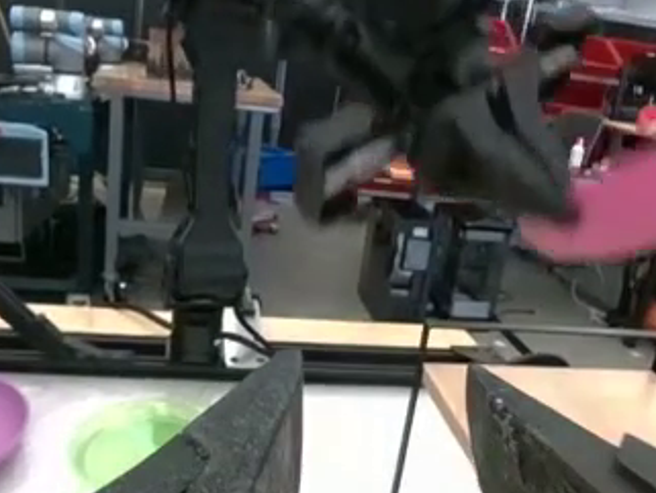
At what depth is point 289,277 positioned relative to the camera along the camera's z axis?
332.9 centimetres

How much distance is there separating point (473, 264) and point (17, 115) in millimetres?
1989

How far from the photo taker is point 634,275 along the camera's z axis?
311.9 cm

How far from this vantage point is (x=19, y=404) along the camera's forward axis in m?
0.571

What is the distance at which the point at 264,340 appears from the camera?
2.501ft

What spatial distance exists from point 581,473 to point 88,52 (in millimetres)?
2795

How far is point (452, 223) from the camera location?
2920 millimetres

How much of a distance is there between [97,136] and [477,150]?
99.19 inches

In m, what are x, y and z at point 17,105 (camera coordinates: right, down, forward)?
(-1.135, -0.514, 2.380)

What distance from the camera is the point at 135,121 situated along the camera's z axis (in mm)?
2778

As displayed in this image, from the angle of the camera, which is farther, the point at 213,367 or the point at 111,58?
the point at 111,58

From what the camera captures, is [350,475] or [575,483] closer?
[575,483]

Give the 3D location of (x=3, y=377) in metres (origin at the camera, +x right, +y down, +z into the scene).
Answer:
(-0.327, 0.131, 0.649)

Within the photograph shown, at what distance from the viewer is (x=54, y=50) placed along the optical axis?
7.968 feet

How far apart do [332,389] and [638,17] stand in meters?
4.755

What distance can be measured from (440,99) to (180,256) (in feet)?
1.360

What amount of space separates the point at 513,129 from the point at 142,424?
44.7 centimetres

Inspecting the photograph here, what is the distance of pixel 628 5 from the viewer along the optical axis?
15.485 ft

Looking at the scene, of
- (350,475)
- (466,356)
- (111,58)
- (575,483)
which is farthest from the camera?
(111,58)

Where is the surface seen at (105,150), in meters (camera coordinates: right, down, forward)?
(-0.934, -0.401, 2.744)

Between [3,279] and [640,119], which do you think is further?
[640,119]

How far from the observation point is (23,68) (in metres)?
2.464

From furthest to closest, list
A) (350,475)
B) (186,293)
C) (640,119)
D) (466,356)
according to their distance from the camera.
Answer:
(640,119), (466,356), (186,293), (350,475)
